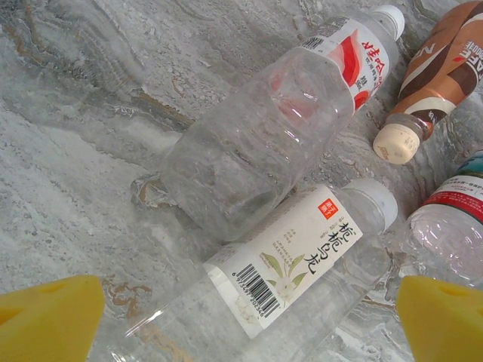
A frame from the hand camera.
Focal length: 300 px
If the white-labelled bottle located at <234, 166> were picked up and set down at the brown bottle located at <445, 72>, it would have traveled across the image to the right.
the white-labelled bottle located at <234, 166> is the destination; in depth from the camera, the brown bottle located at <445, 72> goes closer
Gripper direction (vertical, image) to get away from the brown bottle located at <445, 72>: down.
